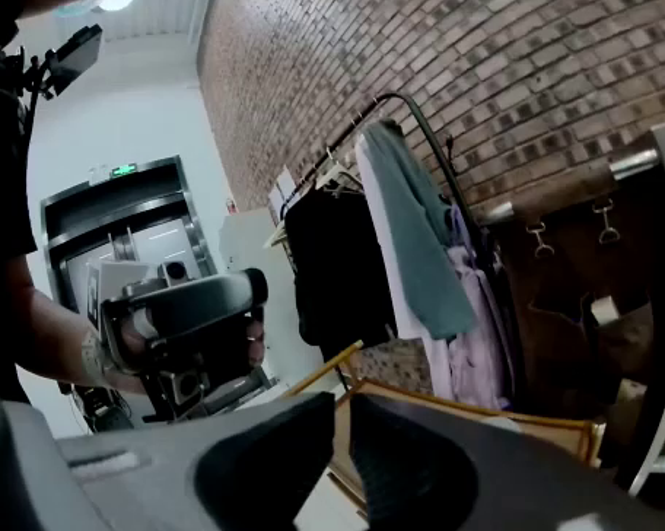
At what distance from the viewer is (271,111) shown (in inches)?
57.60

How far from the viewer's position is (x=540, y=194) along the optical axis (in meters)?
0.238

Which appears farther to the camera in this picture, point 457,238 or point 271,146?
point 271,146

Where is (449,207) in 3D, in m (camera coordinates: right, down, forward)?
(0.323, -0.165, 0.562)

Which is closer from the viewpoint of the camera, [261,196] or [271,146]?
[271,146]

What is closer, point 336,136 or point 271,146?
point 336,136

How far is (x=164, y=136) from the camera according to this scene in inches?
91.48

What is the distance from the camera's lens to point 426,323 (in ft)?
1.464

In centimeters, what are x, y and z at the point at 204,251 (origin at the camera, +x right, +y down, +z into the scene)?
(-152.1, -18.4, 244.9)

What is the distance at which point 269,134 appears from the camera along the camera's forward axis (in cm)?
159.6

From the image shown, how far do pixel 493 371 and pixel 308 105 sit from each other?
59.63 inches

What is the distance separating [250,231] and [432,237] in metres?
1.717

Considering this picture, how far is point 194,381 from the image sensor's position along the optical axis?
0.160 m

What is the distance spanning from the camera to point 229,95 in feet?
6.381

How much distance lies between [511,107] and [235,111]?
2360 mm

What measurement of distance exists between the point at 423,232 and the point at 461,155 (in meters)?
0.491

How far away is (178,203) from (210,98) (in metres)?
1.504

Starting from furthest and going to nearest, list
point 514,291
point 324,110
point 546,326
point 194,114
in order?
point 194,114 → point 324,110 → point 514,291 → point 546,326

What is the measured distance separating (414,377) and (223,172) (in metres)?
3.073

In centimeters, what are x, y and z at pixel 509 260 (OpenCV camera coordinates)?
(31.4, -1.5, 32.8)

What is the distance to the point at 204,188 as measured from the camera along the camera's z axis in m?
2.524

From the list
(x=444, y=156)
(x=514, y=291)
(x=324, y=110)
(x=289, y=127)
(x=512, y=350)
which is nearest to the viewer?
(x=514, y=291)

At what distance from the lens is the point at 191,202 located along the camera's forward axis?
7.957ft
